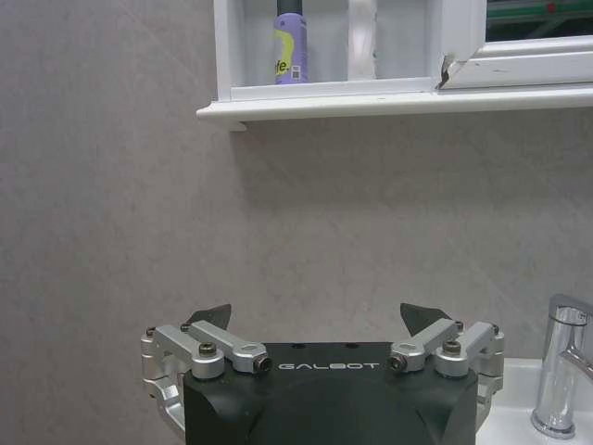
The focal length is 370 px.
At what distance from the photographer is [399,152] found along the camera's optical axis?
0.539 metres

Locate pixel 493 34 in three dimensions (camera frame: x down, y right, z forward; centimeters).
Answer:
(-24.9, 25.2, 46.6)

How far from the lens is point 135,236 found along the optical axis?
2.024 ft

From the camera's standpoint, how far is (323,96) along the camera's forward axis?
45.0 centimetres

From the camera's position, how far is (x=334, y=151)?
0.552 metres

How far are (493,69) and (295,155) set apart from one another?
28.0 cm

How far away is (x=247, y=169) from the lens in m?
0.575

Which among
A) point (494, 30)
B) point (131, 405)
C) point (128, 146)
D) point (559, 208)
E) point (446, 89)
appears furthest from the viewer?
point (131, 405)

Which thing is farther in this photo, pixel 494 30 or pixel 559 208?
pixel 559 208

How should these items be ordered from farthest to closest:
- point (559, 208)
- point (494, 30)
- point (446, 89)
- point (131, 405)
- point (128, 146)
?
point (131, 405) → point (128, 146) → point (559, 208) → point (494, 30) → point (446, 89)

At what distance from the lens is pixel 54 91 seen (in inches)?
23.63

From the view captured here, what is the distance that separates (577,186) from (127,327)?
2.465ft

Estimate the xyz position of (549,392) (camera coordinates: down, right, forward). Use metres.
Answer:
(0.221, 0.336, 0.483)

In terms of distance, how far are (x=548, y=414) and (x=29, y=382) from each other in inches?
34.36

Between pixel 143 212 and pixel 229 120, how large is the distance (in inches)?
9.98

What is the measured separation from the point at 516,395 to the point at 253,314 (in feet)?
1.375

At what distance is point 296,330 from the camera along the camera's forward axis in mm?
600

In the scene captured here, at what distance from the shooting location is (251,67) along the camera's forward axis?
1.841ft

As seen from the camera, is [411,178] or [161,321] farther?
[161,321]

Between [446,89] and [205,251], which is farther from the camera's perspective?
[205,251]

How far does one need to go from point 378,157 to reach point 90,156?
1.553ft

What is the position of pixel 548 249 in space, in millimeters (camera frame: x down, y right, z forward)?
(33, 368, 531)

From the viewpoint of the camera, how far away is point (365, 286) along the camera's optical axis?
1.879 ft
